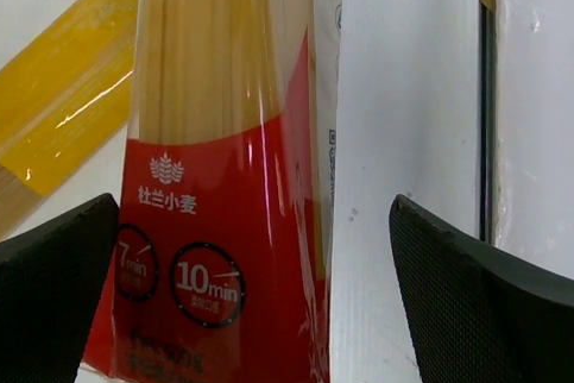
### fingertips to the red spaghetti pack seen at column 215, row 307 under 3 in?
yes

